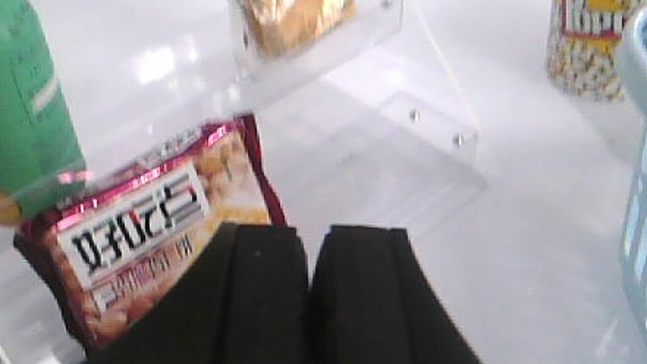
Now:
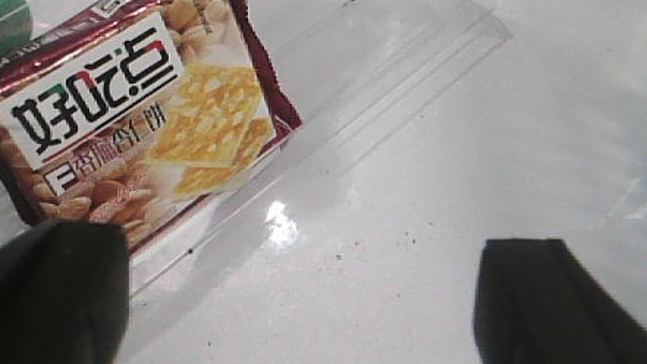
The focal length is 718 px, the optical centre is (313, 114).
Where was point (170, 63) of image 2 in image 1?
[199, 204]
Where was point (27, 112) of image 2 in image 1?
[83, 241]
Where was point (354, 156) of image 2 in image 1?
hidden
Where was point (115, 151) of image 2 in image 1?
[149, 275]
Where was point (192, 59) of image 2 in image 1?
[217, 201]
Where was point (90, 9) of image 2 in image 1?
[136, 161]
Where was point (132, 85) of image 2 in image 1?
[168, 221]
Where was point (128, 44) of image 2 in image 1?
[166, 189]
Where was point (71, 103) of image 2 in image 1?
[118, 235]
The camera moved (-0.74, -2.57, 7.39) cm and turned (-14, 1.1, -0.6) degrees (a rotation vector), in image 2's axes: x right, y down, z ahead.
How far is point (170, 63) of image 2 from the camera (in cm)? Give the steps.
In image 1: (199, 204)
Lens distortion: small
Corrected for the turn = (199, 204) rotated by (14, -1.1, 0.6) degrees = (185, 26)
Disparity in y = 26 - 63 = -37 px
Pixels from centre = 26 - 114 = -88 px
Depth = (focal length · move down - pixels from centre · move ahead) / disparity = (718 · (-2.57) - (-88) · 7.39) / (-37) = (-1845.26 - (-650.32)) / (-37) = -1194.94 / (-37) = 32.3 cm
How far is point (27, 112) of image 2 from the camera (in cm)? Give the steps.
In image 1: (83, 241)
Lens distortion: small
Corrected for the turn = (83, 241) rotated by (14, -1.1, 0.6) degrees = (70, 62)
Disparity in y = 62 - 112 = -50 px
Pixels from centre = 62 - 114 = -52 px
Depth = (focal length · move down - pixels from centre · move ahead) / disparity = (718 · (-2.57) - (-52) · 7.39) / (-50) = (-1845.26 - (-384.28)) / (-50) = -1460.98 / (-50) = 29.2 cm
